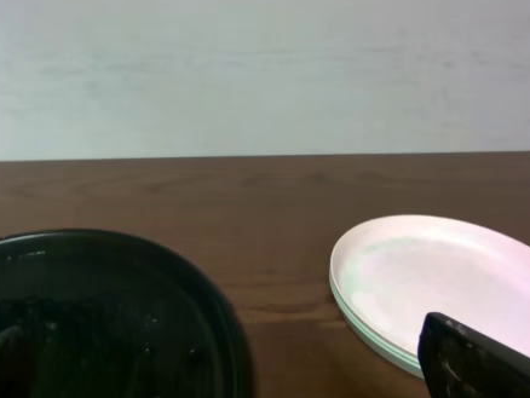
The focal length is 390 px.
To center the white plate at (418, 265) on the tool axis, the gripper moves 0.19 m to the right and 0.12 m down.
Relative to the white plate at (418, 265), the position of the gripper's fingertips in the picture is lower.
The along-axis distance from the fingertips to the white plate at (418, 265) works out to 0.24 m.
